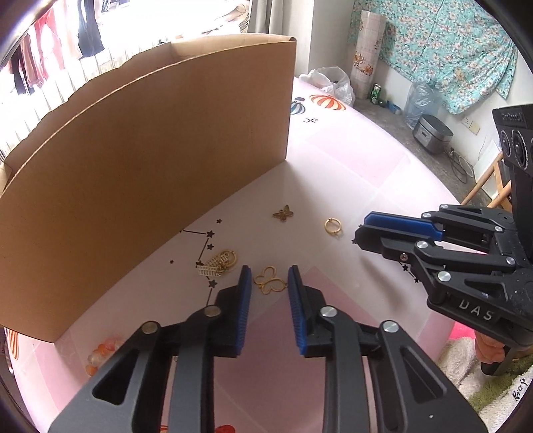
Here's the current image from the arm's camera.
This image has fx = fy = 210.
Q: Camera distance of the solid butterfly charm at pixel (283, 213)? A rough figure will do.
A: about 16 centimetres
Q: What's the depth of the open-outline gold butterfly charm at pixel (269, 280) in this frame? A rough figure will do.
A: about 13 centimetres
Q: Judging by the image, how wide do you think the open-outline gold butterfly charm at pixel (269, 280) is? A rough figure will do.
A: about 2 centimetres
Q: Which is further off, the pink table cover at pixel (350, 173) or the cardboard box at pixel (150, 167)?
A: the pink table cover
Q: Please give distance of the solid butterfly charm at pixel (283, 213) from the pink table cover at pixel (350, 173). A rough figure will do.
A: about 9 centimetres
